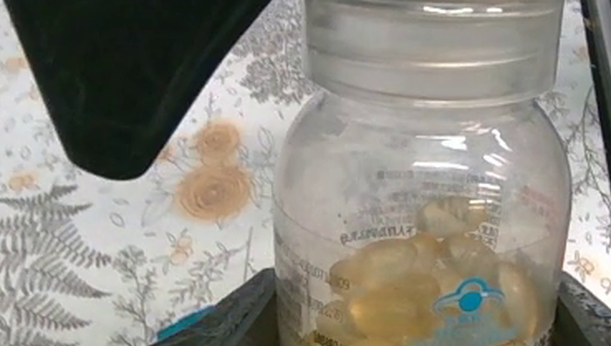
- How far is the spot at (182, 60) from where the picture was taken in m? Answer in JSON.
- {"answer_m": 0.119}
- What is the distance between the spot at (557, 303) and the spot at (601, 313), measured point to point in m? Answer in JSON.
- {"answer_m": 0.010}
- At what distance from the camera does the spot at (116, 252) appear in m? Answer in JSON.
- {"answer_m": 0.421}
- Which has the larger depth value, the spot at (441, 19) or the spot at (557, 303)? Answer in JSON.
- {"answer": "spot at (557, 303)"}
- How long would a straight line from the spot at (441, 19) to the spot at (116, 252) be in m? Answer in JSON.
- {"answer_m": 0.356}
- Range to the spot at (601, 313) in m? Answer in JSON.
- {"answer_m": 0.110}
- What's the depth to the spot at (58, 52) in m? Answer in JSON.
- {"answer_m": 0.115}
